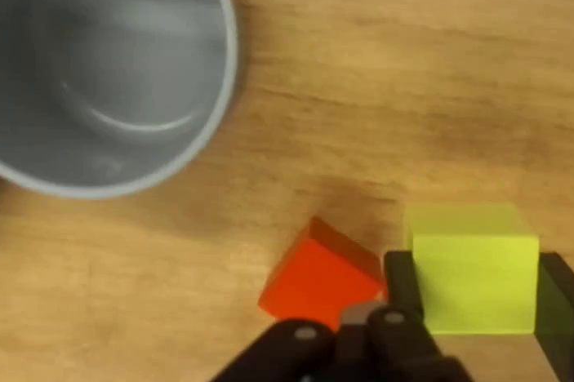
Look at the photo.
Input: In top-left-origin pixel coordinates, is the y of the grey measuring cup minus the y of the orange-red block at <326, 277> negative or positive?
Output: negative
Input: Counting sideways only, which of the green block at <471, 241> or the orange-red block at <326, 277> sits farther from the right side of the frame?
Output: the orange-red block
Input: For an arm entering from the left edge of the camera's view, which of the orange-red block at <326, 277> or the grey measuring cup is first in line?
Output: the grey measuring cup
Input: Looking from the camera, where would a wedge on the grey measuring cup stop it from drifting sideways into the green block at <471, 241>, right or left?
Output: right
